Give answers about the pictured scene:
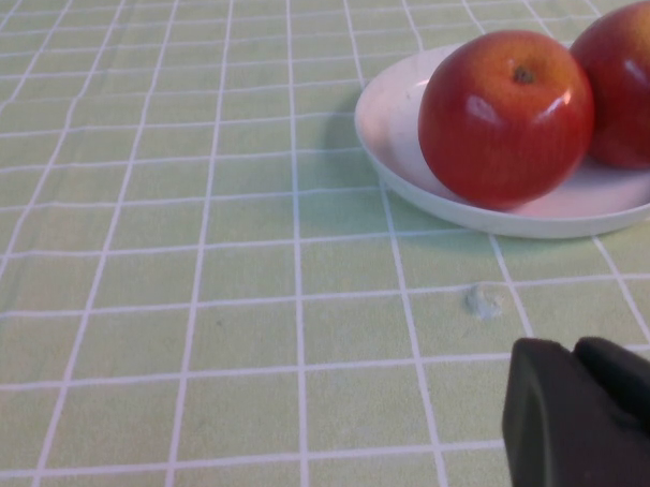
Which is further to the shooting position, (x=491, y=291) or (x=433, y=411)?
(x=491, y=291)

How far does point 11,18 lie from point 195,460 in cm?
46.9

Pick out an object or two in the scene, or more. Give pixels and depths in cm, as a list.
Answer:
- white plate (398,134): 39.0 cm

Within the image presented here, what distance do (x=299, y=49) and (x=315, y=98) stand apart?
7.4 cm

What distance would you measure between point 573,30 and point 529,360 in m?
0.45

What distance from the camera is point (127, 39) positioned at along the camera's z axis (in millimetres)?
512

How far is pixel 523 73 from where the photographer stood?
28.6cm

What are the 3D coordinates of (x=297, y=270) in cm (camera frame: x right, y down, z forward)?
(-1.3, 1.3, 30.9)

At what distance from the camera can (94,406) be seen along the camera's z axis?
256mm

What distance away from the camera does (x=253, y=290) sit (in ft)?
0.99

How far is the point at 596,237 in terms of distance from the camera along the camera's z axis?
12.47 inches

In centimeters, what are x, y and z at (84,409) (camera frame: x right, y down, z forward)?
(-9.5, 6.5, 25.5)

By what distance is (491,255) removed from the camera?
1.022 ft

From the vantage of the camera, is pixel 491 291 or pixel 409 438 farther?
pixel 491 291

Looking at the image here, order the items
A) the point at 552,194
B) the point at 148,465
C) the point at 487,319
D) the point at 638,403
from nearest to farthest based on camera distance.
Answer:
the point at 638,403 → the point at 148,465 → the point at 487,319 → the point at 552,194

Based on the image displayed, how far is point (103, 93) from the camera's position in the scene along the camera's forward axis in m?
0.45

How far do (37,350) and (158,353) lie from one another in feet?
0.17

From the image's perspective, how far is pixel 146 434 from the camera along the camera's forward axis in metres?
0.24
